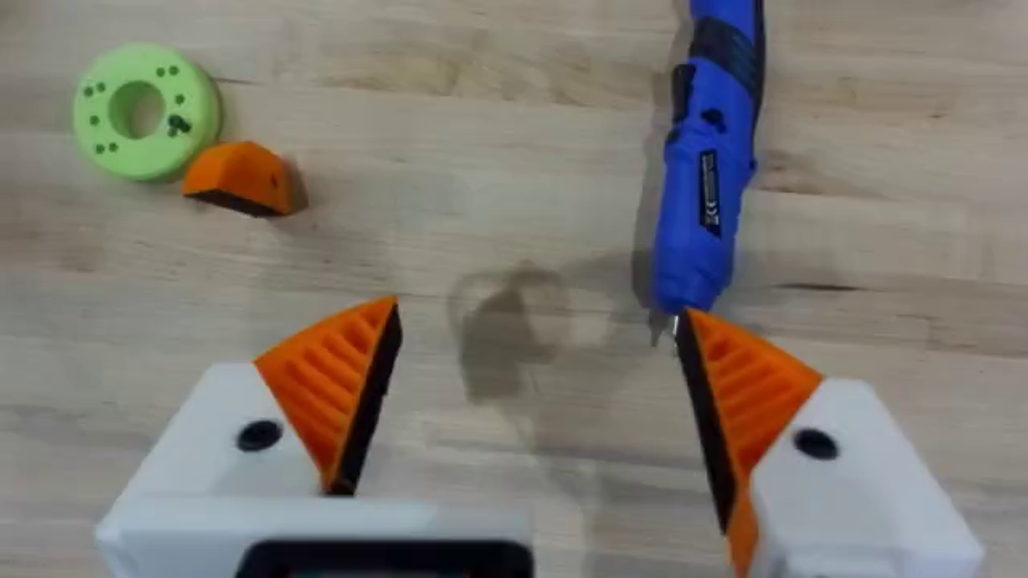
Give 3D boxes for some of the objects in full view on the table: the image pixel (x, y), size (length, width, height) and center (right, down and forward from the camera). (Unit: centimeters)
orange plastic wedge: [249, 179], [3.7, 2.7, 8.8], [-15.5, -6.3, 34.7] cm

